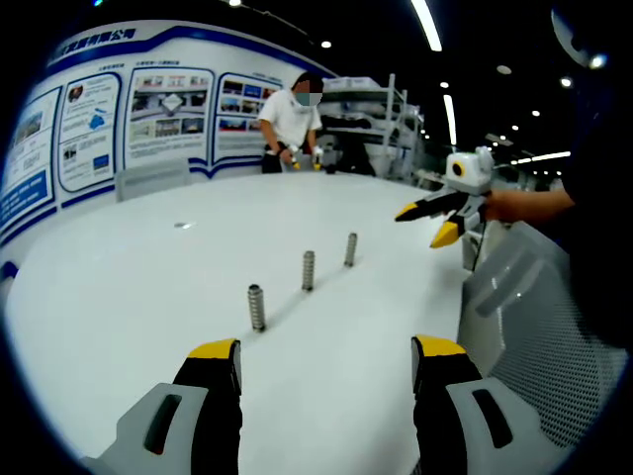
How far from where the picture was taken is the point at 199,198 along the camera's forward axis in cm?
67.6

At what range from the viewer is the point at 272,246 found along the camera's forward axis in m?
0.394

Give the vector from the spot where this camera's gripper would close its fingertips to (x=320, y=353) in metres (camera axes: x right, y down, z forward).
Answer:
(-0.005, 0.055, 0.078)

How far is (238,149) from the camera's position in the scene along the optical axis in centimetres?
215.2

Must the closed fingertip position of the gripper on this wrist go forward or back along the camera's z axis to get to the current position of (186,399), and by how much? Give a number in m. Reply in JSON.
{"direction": "back", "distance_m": 0.068}

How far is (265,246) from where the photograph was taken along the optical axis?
391 millimetres

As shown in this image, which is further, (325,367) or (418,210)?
(418,210)

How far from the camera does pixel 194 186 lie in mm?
867

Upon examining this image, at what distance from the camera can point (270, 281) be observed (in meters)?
0.296

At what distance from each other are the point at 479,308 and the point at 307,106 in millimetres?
1673

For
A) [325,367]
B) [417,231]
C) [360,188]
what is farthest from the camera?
[360,188]

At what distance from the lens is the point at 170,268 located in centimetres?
28.2

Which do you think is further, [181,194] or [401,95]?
[401,95]

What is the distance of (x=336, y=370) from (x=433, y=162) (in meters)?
5.040

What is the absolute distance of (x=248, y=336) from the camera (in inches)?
7.85

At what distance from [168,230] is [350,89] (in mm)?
2608

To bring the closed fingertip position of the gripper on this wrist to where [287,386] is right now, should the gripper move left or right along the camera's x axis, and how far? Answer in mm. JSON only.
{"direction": "left", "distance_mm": 35}

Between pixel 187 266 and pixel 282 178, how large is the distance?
989 mm

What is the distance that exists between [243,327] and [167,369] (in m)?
0.103

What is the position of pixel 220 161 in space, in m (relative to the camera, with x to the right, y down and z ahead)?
(-1.141, -0.906, 2.024)

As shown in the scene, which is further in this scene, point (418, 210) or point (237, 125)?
point (237, 125)

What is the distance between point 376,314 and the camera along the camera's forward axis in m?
0.254

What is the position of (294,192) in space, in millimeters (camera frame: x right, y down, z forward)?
(-115, -208, 846)

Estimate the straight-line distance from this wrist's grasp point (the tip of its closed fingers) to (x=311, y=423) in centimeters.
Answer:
8.8

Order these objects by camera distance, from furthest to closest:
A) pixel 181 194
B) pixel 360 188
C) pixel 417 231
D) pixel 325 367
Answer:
1. pixel 360 188
2. pixel 181 194
3. pixel 417 231
4. pixel 325 367

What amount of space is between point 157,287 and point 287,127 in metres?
1.521

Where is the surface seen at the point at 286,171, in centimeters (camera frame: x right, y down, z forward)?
(-26.6, -52.8, 148.1)
